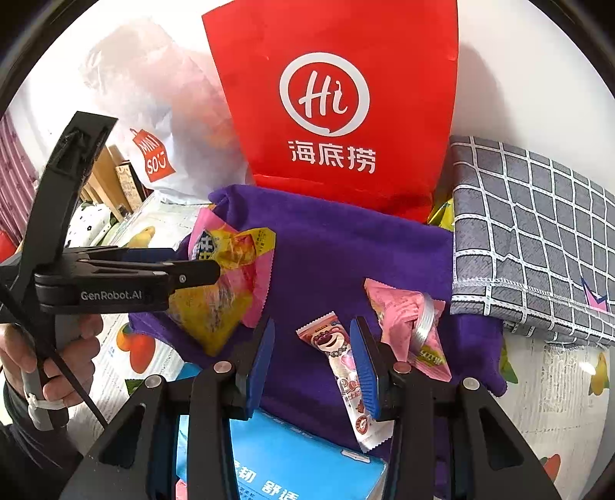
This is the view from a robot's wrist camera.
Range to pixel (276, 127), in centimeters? The camera is 21.7 centimeters from pixel (276, 127).
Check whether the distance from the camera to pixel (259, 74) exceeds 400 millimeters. no
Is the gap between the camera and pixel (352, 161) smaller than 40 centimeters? yes
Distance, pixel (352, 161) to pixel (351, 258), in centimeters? Close to 10.0 centimeters.
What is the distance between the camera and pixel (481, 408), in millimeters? Roughly 47 millimeters from the viewpoint.
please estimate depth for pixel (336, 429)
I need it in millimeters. That's 133 millimeters.
